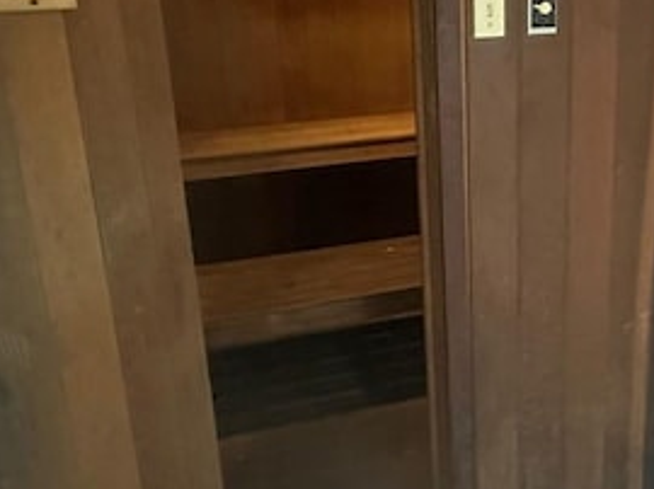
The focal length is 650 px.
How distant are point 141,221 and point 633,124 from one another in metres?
1.07

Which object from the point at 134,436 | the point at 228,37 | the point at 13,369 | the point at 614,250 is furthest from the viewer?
the point at 228,37

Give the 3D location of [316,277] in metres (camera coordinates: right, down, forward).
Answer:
(-0.02, 0.10, 2.50)

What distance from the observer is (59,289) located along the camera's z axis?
3.33 ft

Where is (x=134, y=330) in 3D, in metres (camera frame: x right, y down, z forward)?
(-0.31, 0.13, 1.18)

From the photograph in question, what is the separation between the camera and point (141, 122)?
112 centimetres

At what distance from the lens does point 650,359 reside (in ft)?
5.46

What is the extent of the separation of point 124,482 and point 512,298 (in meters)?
0.87

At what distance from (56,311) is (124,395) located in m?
0.23

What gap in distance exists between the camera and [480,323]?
1.53 meters

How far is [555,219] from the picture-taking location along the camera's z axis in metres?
1.46

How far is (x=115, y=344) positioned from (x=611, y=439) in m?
1.30

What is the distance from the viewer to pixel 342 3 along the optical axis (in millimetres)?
2828

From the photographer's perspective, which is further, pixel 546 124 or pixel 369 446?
pixel 369 446

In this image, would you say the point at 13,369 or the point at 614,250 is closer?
the point at 13,369

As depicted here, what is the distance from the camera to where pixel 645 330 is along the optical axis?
1.63 metres

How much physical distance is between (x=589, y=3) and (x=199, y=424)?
1189 mm

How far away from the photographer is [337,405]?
2506 mm

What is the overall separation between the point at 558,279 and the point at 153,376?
0.91 metres

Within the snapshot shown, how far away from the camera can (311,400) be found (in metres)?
2.55

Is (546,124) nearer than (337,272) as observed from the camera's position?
Yes

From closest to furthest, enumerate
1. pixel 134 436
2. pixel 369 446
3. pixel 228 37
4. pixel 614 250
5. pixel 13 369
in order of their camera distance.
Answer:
pixel 13 369 < pixel 134 436 < pixel 614 250 < pixel 369 446 < pixel 228 37

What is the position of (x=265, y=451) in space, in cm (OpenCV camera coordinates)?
(-18, 66, 232)
